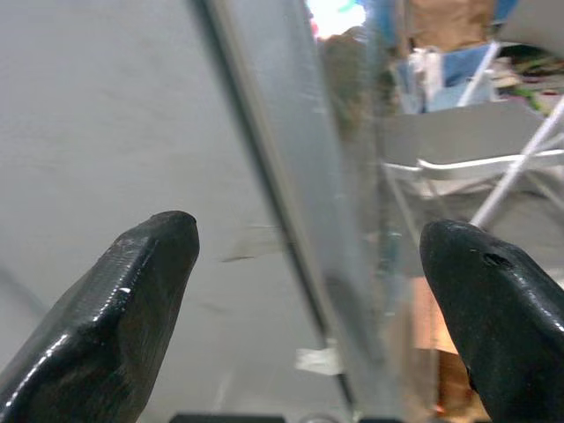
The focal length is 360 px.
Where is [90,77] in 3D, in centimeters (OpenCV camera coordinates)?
(-9.9, -6.8, 18.1)

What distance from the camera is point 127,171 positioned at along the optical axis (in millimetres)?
217

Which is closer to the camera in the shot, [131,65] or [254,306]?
[131,65]

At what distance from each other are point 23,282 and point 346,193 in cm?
40.7

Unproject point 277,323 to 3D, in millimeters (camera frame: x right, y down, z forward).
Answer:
(-6, 85, 269)

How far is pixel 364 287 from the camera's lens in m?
0.223

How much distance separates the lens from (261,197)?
19.2cm

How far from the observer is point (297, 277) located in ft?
0.735

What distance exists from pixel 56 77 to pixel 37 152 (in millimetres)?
74

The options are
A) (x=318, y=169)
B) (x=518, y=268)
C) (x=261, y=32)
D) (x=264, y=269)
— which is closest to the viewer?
(x=518, y=268)

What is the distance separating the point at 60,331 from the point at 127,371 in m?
0.014

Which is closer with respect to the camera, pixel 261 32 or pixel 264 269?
pixel 261 32

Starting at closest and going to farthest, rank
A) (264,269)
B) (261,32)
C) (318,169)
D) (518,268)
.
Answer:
(518,268), (261,32), (318,169), (264,269)

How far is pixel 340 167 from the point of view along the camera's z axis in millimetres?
175

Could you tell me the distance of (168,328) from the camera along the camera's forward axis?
8.3cm

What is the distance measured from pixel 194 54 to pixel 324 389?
0.288 meters

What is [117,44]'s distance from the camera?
0.163 meters

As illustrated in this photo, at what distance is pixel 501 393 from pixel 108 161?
221mm

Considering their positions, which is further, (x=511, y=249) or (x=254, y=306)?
(x=254, y=306)

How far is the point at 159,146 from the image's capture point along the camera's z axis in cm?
19.4

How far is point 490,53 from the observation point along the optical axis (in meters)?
1.126

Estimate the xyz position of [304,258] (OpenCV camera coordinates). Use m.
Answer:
(0.012, 0.028, 0.212)
